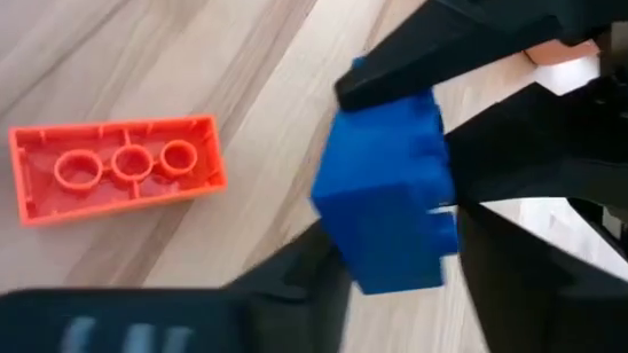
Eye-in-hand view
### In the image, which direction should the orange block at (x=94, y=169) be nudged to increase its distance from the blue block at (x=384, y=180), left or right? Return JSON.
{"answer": "left"}

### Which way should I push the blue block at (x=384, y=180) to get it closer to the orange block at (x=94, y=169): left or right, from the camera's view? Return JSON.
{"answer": "left"}

